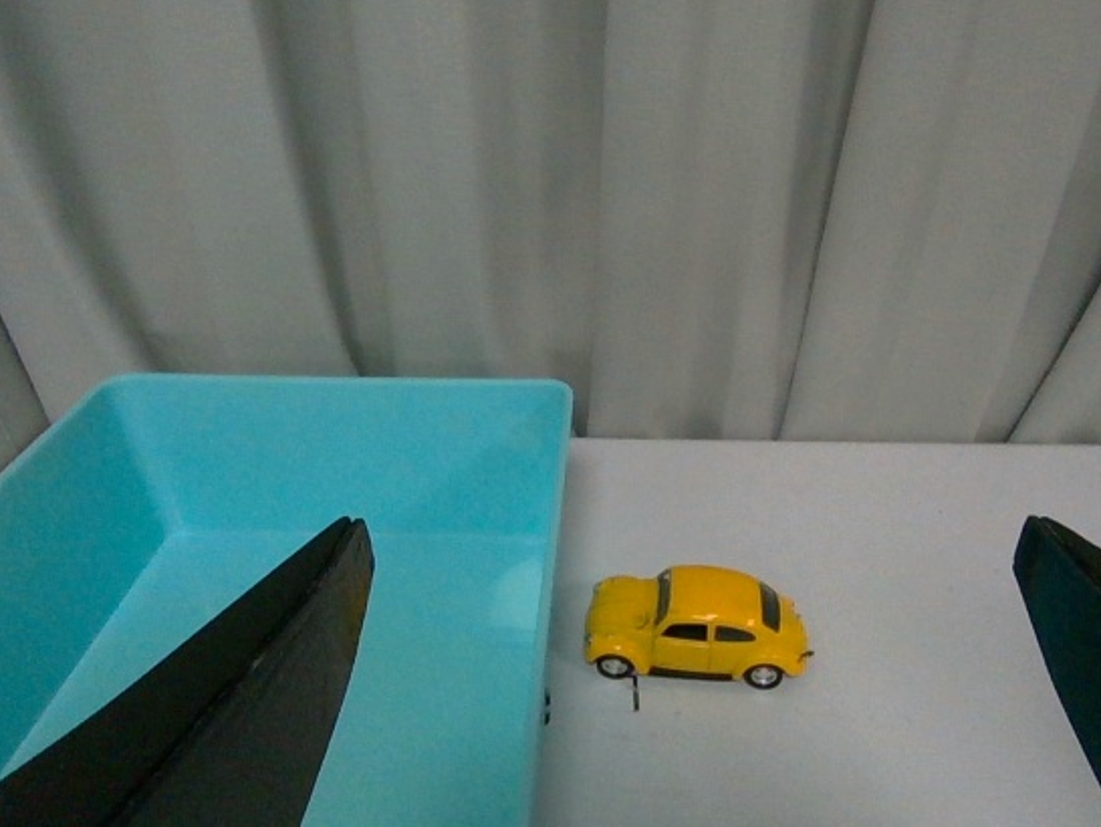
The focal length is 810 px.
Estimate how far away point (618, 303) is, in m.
0.474
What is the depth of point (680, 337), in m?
0.492
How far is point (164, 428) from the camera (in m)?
0.424
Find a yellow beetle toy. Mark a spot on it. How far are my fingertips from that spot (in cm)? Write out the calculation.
Where the fingertips would meet: at (679, 524), depth ~ 10.2 cm
Yellow beetle toy: at (696, 622), depth ~ 36.4 cm
Forward = object depth - fingertip depth = 36.4 - 10.2 = 26.2 cm
Right of the fingertips ~ 3.1 cm
Down from the fingertips ~ 10.0 cm
Total distance = sqrt(forward**2 + right**2 + down**2) = sqrt(26.2**2 + 3.1**2 + 10.0**2) = 28.2 cm
